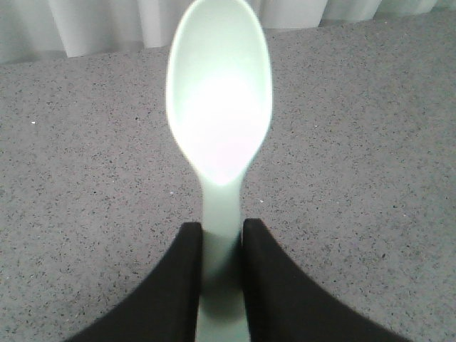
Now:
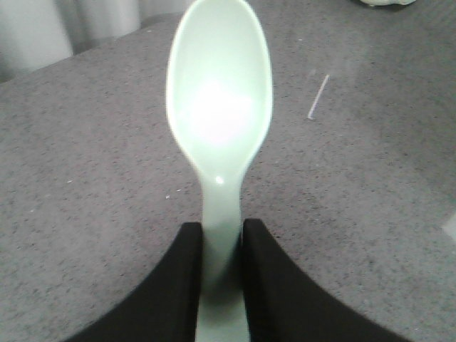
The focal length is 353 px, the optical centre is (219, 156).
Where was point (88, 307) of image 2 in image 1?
[328, 233]
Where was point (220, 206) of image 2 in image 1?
moved
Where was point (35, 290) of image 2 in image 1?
[285, 205]
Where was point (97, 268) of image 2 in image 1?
[335, 205]
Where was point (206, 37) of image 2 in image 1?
moved
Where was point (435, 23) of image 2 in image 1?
out of view
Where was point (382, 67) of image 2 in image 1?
out of view
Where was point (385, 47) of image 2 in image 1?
out of view
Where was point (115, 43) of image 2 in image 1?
[352, 26]
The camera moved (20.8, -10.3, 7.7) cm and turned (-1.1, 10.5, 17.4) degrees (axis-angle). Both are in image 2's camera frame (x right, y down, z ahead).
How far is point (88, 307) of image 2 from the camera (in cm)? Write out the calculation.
Match in image 1: (328, 233)
Lens distortion: small
Corrected for the turn = (328, 233) rotated by (1.1, -10.5, -17.4) degrees = (277, 198)
Shift in x = 277 - 88 = 189 px
Pixels from centre = 277 - 219 = 58 px
Depth = (focal length * move right - pixels from centre * move ahead) / shift = (353 * 20.8 - 58 * 7.7) / 189 = (7342.4 - 446.6) / 189 = 6895.8 / 189 = 36.5 cm
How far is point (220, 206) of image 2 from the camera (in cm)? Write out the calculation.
Match in image 1: it moved, so can't triangulate
Depth by eye ~ 11.3 cm
